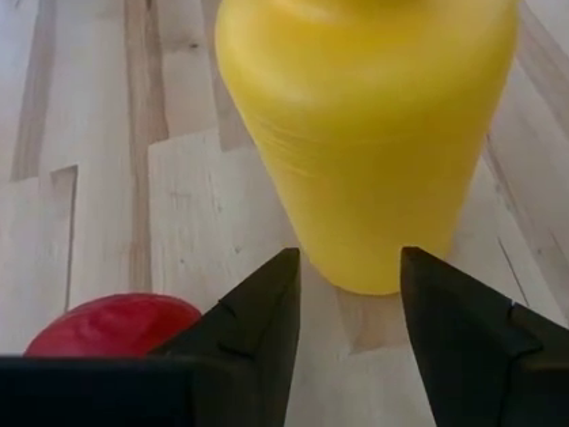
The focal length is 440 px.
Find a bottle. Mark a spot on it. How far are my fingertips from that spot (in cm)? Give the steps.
Where the fingertips would meet: at (354, 263), depth: about 11.0 cm
Bottle: at (368, 21), depth: about 8.8 cm
Forward = object depth - fingertip depth = 8.8 - 11.0 = -2.2 cm
Right of the fingertips: about 0.1 cm
Down from the fingertips: about -5.2 cm
Total distance = sqrt(forward^2 + right^2 + down^2) = sqrt((-2.2)^2 + 0.1^2 + (-5.2)^2) = 5.6 cm
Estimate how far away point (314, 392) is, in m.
0.182
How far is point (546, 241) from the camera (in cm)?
19.9
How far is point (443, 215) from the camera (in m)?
0.144
